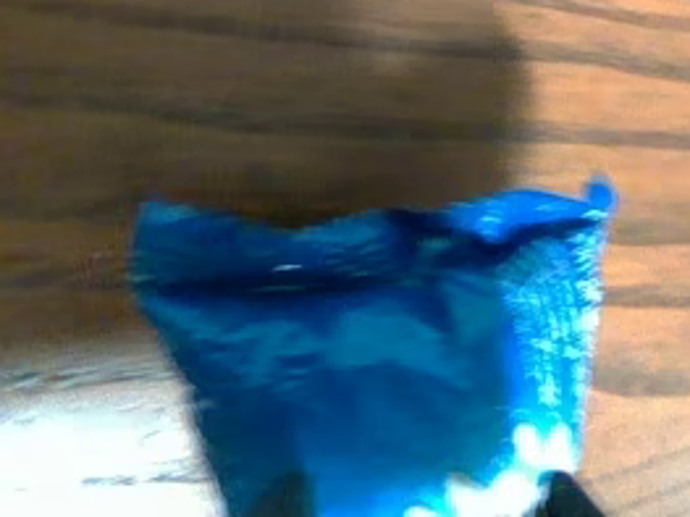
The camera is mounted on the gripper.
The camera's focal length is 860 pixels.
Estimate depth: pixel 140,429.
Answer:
117 mm from the camera.
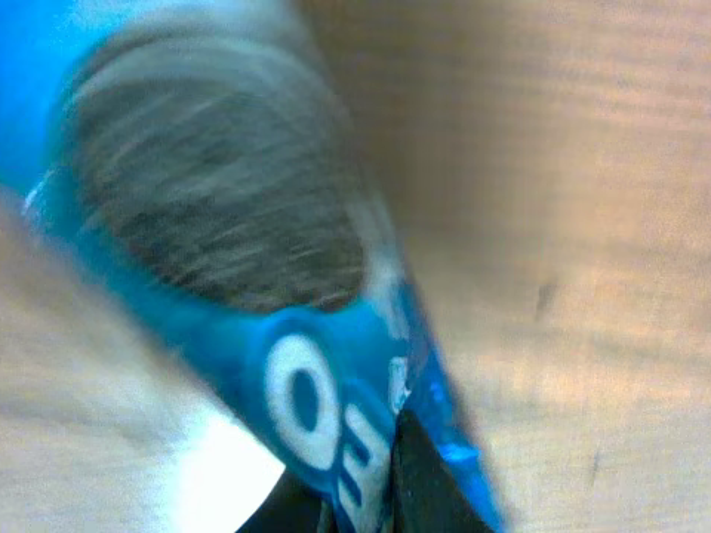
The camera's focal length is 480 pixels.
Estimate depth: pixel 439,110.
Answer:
121 mm from the camera.
